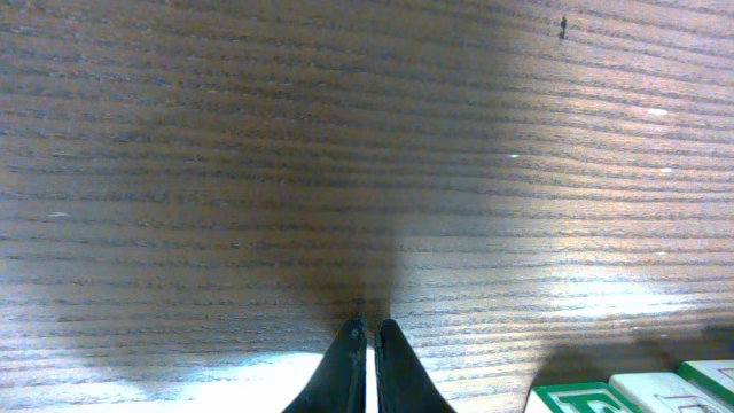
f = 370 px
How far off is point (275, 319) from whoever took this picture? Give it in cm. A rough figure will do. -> 9
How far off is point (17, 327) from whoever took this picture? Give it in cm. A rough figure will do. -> 8
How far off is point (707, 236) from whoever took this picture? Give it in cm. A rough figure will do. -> 12
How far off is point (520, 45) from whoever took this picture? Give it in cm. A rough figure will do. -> 9
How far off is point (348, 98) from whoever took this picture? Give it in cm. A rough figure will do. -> 8
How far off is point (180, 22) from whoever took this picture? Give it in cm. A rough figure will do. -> 7
